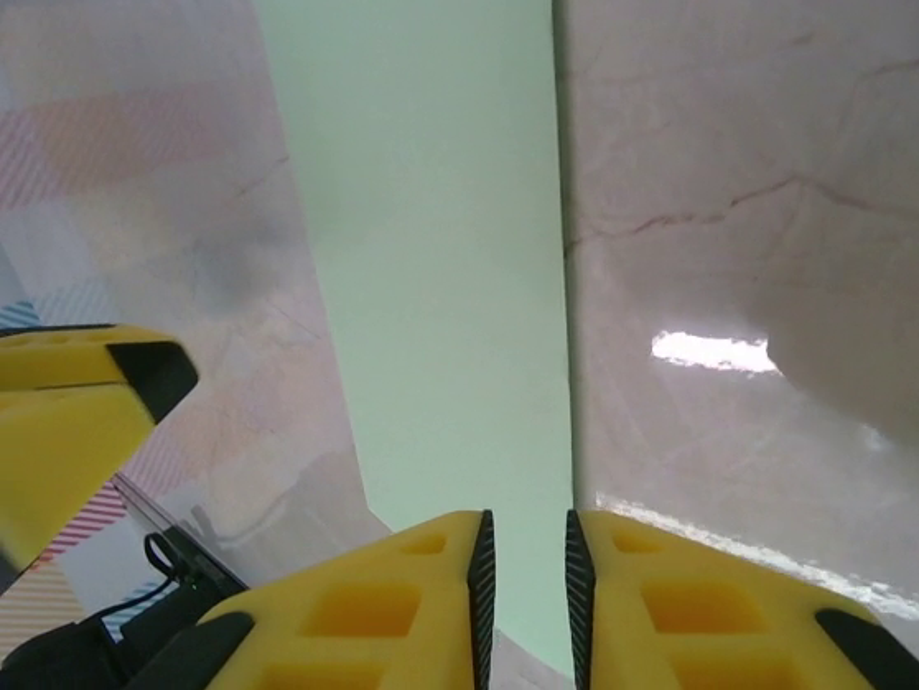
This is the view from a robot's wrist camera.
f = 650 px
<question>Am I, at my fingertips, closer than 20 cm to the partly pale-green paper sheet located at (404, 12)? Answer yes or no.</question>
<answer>yes</answer>
